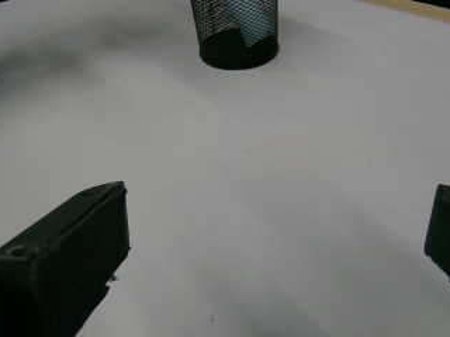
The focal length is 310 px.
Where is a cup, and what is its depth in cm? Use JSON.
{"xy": [234, 32], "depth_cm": 27.3}
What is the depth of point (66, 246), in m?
0.062
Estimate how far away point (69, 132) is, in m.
0.250
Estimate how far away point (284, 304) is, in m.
0.146
